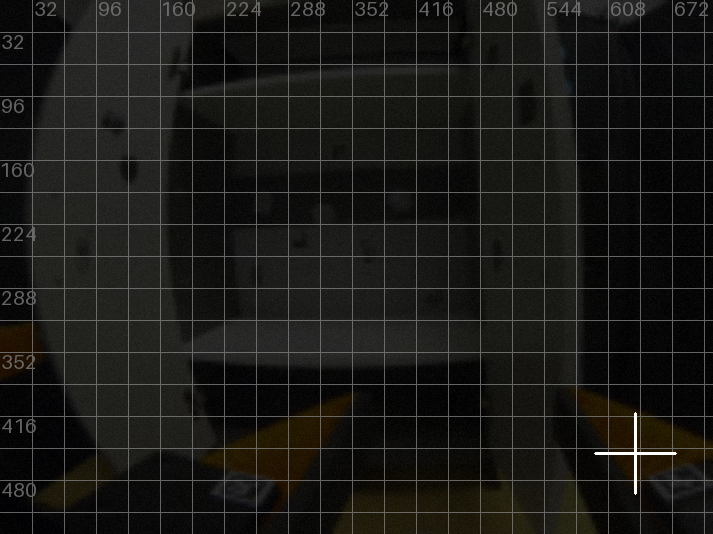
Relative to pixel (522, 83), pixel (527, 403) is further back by five centimetres.
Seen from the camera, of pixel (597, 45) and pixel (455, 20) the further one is pixel (597, 45).
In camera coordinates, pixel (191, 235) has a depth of sixty-two centimetres.
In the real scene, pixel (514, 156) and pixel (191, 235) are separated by fifty-four centimetres, point to point.
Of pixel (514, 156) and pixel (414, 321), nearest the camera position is pixel (514, 156).
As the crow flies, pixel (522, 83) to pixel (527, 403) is thirty-three centimetres.
